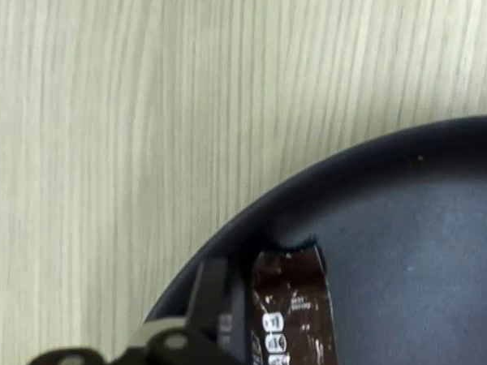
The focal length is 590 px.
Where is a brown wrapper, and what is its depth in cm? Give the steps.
Location: (293, 326)
Edges: (251, 334), (332, 325)
Size in pixels = √((332 - 251)² + (334 - 325)²) = 81 px
True size ≈ 3.2 cm
Depth = focal length × true size / size in pixels = 590 × 3.2 / 81 = 23.3 cm
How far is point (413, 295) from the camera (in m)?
0.255
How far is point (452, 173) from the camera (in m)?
0.240
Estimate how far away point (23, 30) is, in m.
0.231
